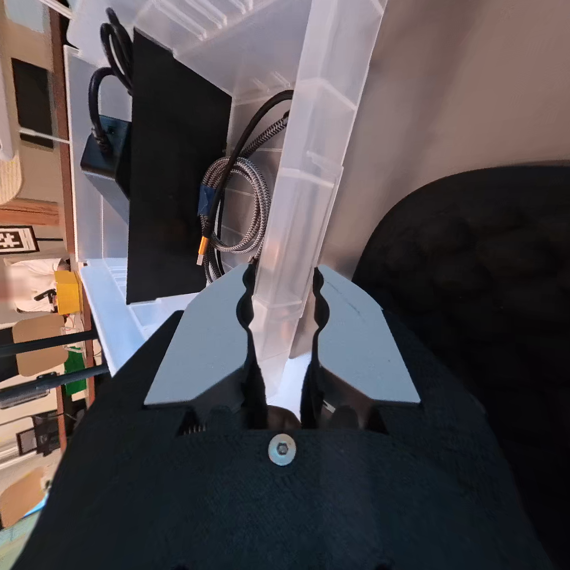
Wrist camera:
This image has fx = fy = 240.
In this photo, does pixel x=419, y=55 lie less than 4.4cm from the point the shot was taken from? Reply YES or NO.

NO.

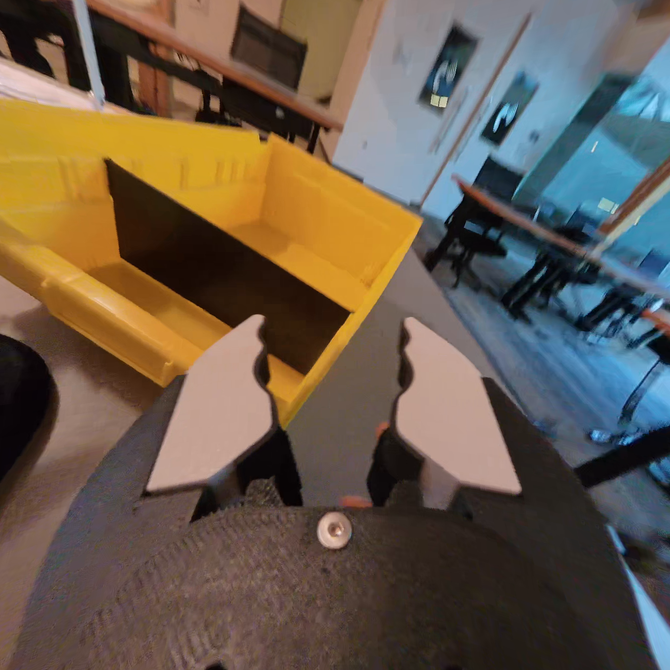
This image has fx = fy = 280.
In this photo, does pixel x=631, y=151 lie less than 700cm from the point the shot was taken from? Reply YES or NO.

YES.

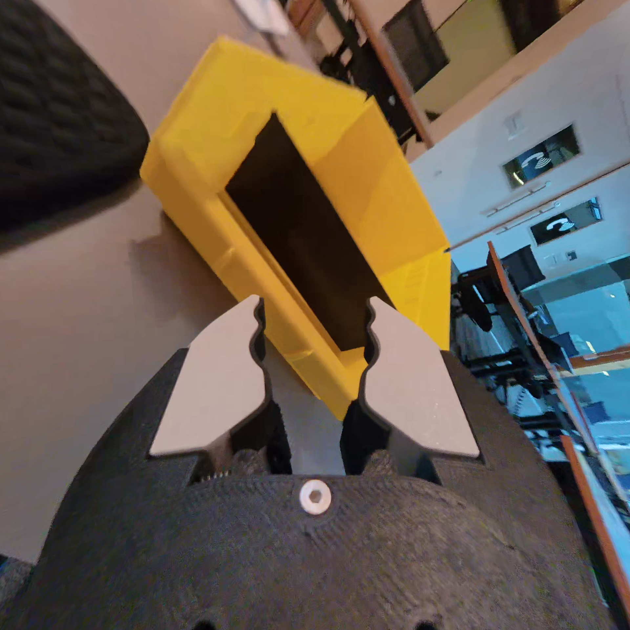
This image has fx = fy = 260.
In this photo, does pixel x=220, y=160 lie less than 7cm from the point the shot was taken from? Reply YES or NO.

NO.

